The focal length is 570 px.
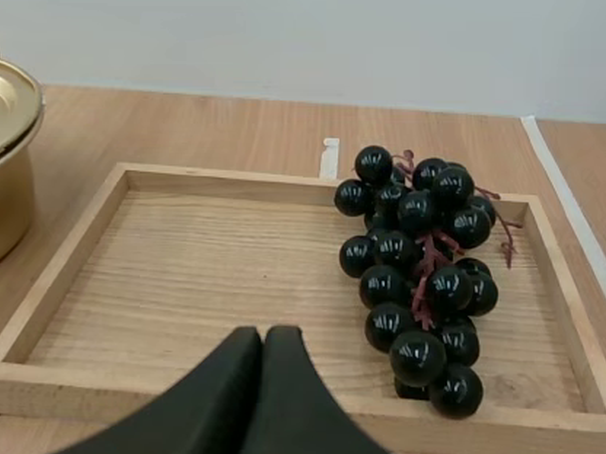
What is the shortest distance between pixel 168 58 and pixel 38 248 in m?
0.209

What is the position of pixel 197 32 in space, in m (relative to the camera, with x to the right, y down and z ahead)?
(-0.084, -0.155, 0.447)

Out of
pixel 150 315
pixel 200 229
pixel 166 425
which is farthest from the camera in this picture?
pixel 200 229

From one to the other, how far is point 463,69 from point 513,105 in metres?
0.056

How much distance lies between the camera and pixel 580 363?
24.9cm

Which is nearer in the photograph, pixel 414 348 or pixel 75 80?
pixel 414 348

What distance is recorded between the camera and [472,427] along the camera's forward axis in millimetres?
220

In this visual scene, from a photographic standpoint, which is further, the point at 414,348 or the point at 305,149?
the point at 305,149

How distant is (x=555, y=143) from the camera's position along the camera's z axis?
43.7 cm

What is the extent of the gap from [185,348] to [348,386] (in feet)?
0.249

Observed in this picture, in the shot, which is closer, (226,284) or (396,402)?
(396,402)

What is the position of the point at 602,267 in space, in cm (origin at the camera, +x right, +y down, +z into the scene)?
(17.6, 2.4, 32.4)

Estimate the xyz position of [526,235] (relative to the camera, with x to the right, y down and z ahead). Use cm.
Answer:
(13.2, 0.5, 32.8)

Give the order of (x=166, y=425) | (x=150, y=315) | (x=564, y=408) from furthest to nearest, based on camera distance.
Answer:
(x=150, y=315), (x=564, y=408), (x=166, y=425)

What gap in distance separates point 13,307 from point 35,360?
4.8cm

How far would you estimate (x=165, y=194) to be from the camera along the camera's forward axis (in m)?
0.353

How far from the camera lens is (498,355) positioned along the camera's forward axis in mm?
263

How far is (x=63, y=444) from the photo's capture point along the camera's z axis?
0.234 m

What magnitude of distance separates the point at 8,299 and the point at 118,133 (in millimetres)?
172

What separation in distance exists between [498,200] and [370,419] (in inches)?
6.71

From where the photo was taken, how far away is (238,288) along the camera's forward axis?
293 millimetres

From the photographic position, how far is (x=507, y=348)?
0.266 m

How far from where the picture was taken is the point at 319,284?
0.973 feet
